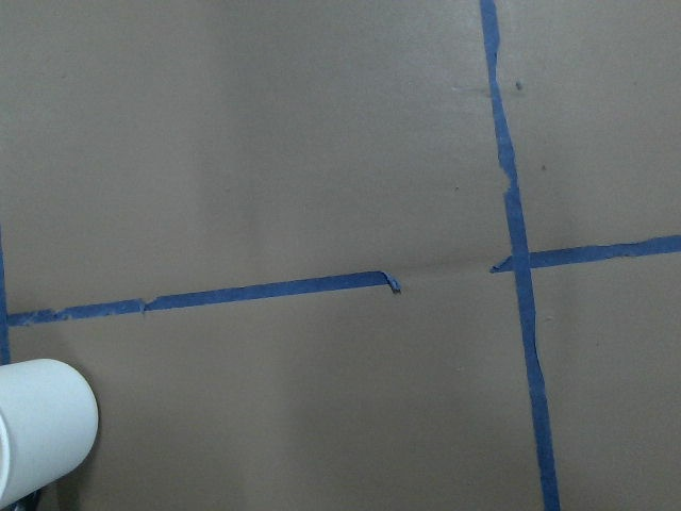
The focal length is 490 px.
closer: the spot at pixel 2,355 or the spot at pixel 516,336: spot at pixel 516,336
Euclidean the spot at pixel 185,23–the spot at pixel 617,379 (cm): 38.6
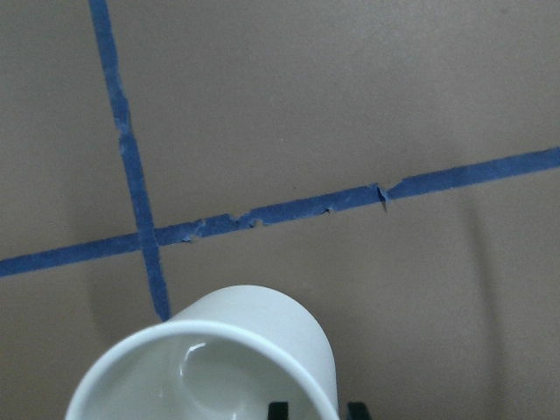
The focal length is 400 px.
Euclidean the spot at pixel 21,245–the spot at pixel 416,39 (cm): 23.7
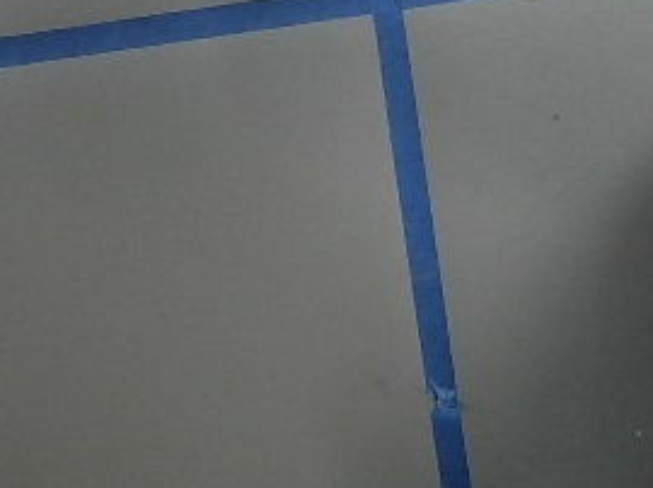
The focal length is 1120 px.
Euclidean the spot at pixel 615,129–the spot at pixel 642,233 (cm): 3.5
